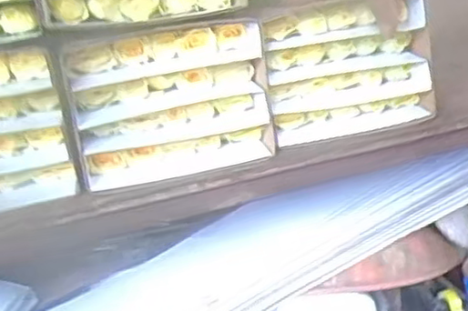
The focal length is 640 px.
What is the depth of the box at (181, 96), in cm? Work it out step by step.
Edge pixels: (74, 116), (266, 89)
Physical size: about 18.5 cm
Apparent size = sqrt((266 - 74)^2 + (116 - 89)^2) = 194 px
Depth = focal length * physical size / apparent size = 640 * 18.5 / 194 = 61.0 cm
